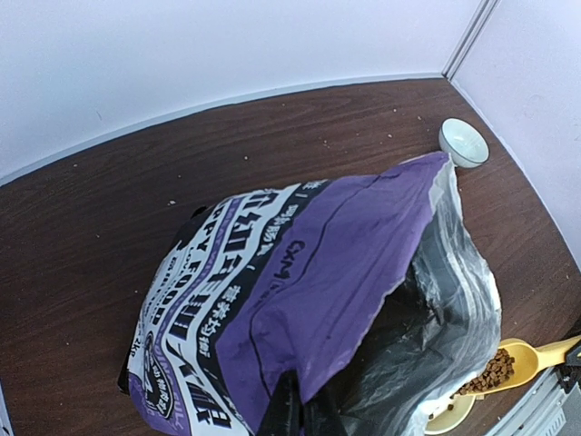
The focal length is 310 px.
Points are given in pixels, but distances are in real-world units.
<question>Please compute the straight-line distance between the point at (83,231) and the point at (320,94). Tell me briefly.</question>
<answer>It's about 19.8 in.</answer>
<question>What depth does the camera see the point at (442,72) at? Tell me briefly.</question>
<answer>The depth is 29.1 in.</answer>
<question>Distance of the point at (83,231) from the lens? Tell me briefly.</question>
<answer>Maybe 15.2 in.</answer>
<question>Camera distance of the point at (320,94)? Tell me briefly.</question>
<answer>That's 23.0 in.</answer>
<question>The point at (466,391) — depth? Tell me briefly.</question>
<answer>I'd estimate 11.1 in.</answer>
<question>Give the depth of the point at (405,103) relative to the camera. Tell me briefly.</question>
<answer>24.4 in, roughly.</answer>
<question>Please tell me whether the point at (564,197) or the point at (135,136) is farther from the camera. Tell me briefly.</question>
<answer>Probably the point at (564,197).</answer>
